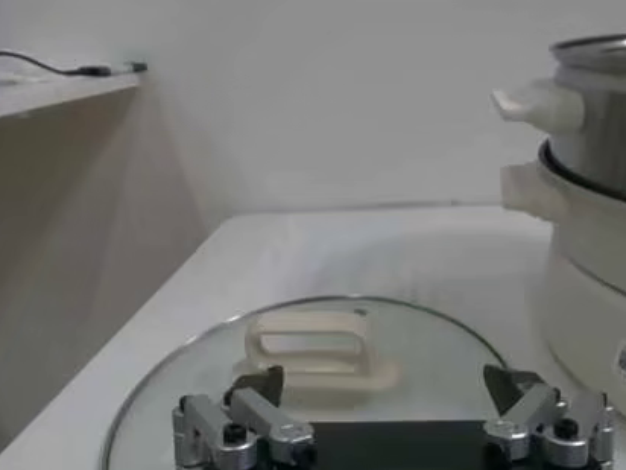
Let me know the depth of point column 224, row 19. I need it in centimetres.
66.0 cm.
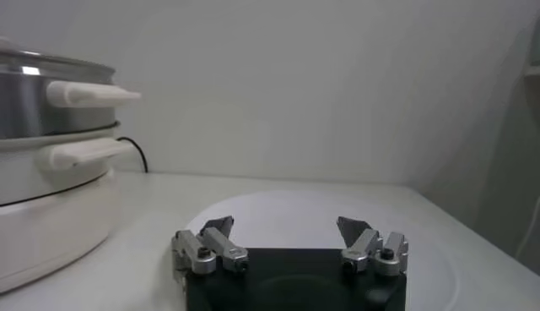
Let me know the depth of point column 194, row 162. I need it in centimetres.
65.6 cm.
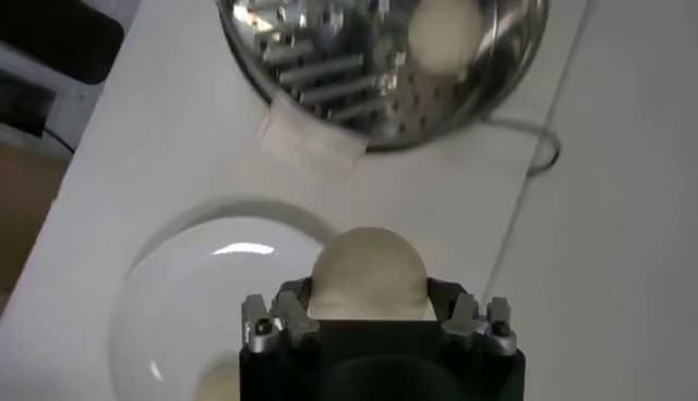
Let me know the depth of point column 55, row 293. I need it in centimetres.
42.7 cm.
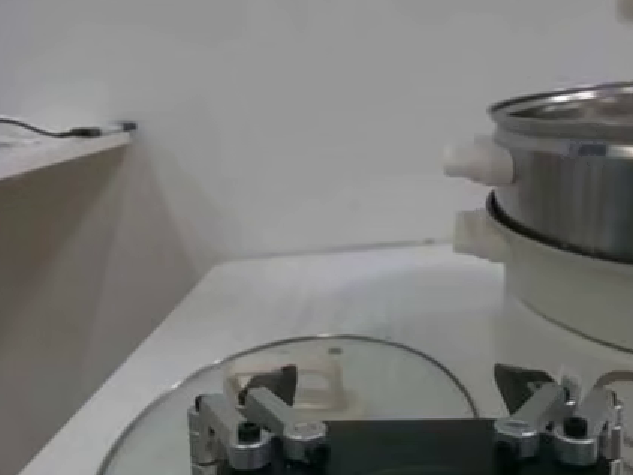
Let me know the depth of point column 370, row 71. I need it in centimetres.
66.3 cm.
